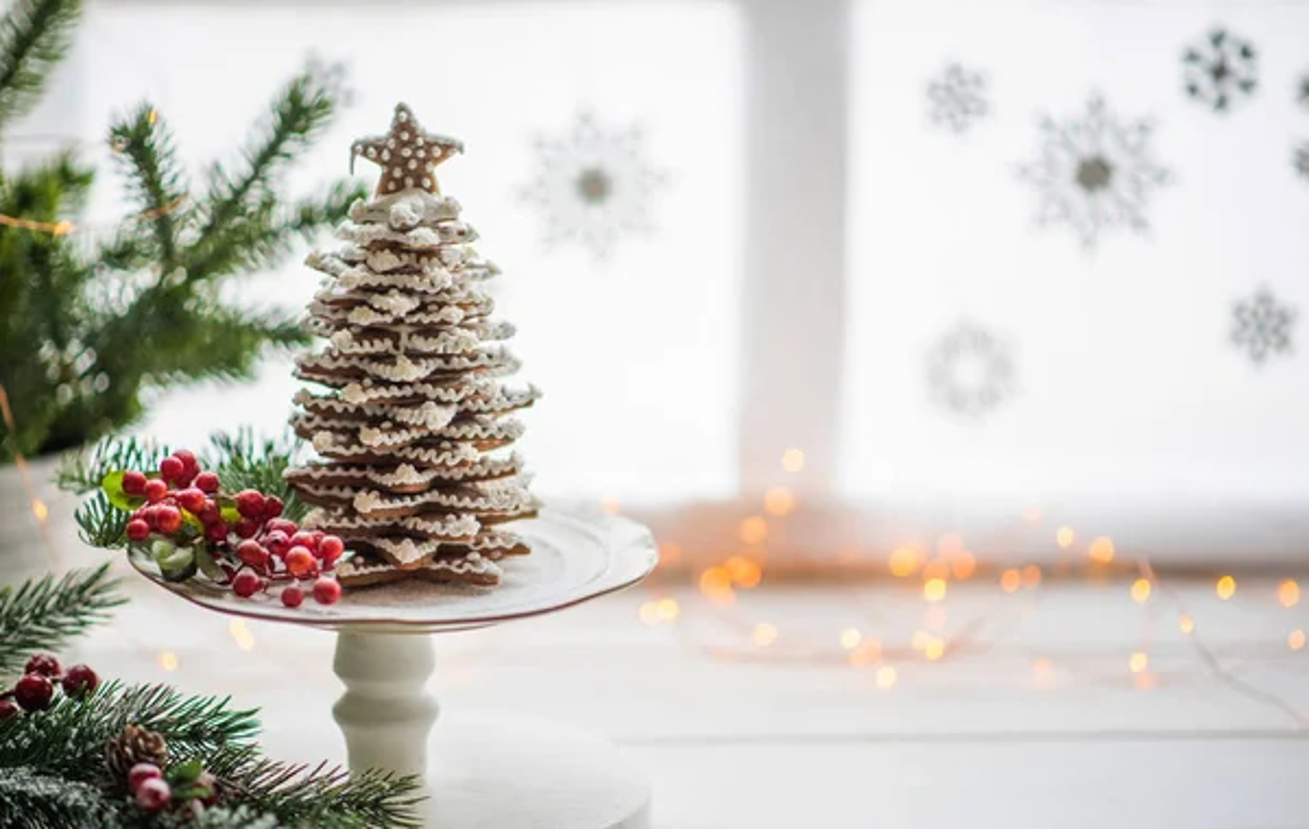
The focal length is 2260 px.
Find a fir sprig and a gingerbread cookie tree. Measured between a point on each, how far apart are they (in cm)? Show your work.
Fir sprig: at (147, 457), depth ≈ 125.2 cm
Gingerbread cookie tree: at (409, 385), depth ≈ 110.6 cm
Offset in the image plane ≈ 16.6 cm
Depth offset = 125.2 − 110.6 = 14.6 cm
Straight-line distance = √(offset in the image plane² + depth offset²) = √(16.6² + 14.6²) = 22.1 cm
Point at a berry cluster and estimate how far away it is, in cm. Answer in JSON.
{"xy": [225, 535], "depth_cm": 110.2}
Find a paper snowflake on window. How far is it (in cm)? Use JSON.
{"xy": [1094, 173], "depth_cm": 158.3}
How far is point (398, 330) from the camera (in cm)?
110.5
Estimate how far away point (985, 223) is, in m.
1.59
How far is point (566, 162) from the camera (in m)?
1.57
